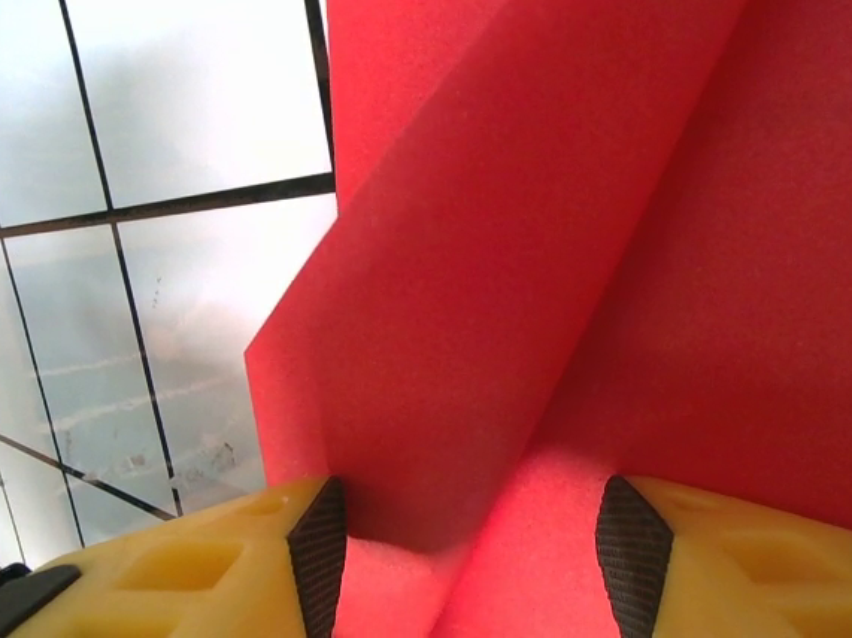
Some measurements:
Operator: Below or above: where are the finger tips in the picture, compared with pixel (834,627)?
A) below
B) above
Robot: B
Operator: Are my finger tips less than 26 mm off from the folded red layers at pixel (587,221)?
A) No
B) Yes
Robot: A
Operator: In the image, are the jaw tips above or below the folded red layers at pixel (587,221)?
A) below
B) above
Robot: A
